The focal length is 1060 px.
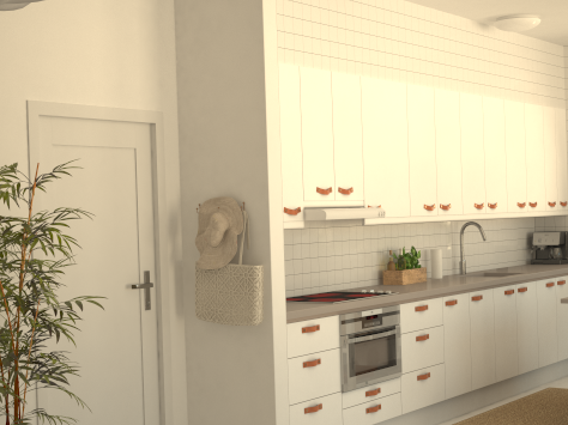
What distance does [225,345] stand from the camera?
5.71 meters

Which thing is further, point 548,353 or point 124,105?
point 548,353

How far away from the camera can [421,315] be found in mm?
6938

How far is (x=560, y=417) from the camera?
731 cm

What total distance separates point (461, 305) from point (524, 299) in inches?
42.1

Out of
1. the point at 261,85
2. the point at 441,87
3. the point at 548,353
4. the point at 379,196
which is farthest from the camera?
the point at 548,353

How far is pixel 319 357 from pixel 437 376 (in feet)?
4.72

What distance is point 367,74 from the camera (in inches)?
273

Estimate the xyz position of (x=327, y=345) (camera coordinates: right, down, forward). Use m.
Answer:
(0.25, 0.76, 6.03)

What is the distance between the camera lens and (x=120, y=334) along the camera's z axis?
5523 mm

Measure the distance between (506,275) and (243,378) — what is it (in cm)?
359

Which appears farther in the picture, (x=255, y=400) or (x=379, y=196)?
(x=379, y=196)

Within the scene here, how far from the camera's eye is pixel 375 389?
645 centimetres

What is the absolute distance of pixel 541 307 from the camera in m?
8.56

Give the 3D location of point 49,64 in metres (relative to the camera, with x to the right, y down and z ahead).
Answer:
(-1.14, -0.72, 5.13)

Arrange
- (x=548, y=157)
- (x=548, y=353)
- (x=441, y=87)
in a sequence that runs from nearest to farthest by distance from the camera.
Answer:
(x=441, y=87), (x=548, y=353), (x=548, y=157)

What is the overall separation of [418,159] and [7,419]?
12.7 ft

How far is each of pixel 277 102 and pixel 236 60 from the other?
0.31 metres

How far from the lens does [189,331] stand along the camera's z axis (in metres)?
5.86

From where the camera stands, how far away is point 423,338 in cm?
692

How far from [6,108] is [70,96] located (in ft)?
1.35

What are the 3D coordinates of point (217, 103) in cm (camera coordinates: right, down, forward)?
(-36, -59, 572)

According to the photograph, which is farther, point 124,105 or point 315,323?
point 315,323
